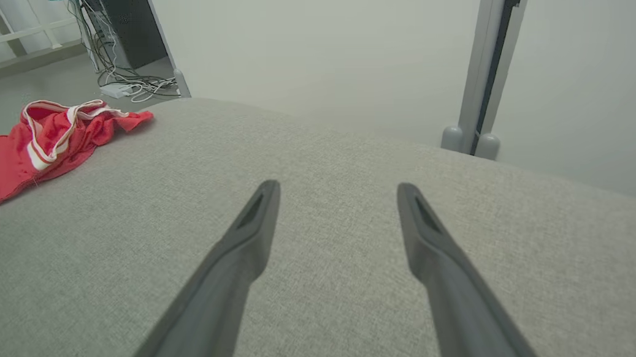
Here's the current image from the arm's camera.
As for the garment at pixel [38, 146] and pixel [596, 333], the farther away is the garment at pixel [38, 146].
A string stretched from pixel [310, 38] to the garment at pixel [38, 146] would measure 531 millimetres.
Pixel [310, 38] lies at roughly 684 millimetres from the camera.
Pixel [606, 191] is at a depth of 263 millimetres.
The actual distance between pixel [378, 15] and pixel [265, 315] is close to 564 millimetres.
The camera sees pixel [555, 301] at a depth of 172 millimetres.
